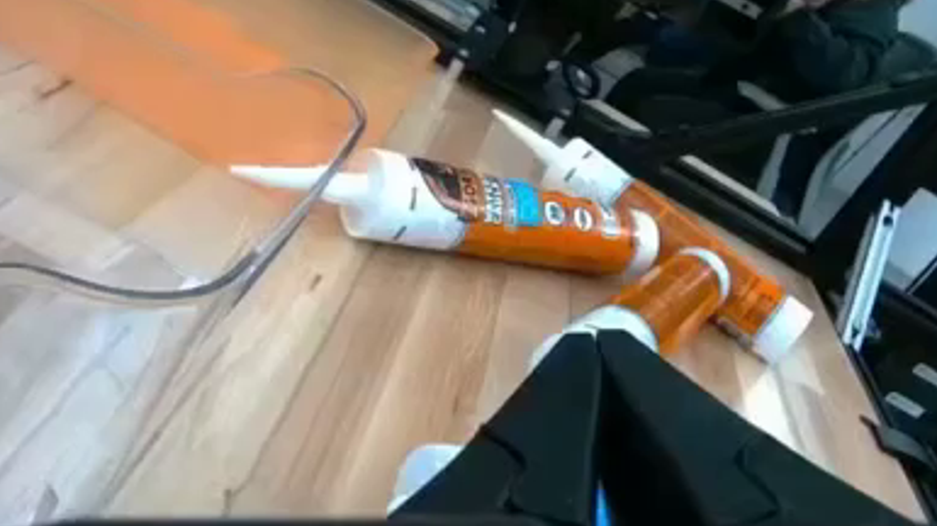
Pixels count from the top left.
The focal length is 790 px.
The camera's distance to the orange-and-white sealant tube @ (417,203) comes out to 425 mm.
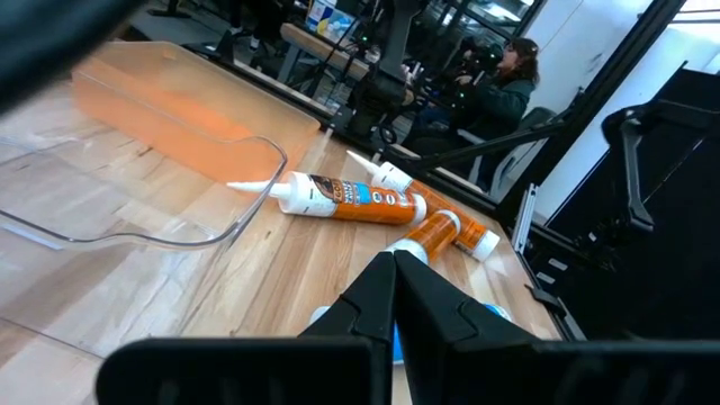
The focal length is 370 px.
The camera's distance to the orange-and-white sealant tube @ (313,196) comes out to 425 mm.
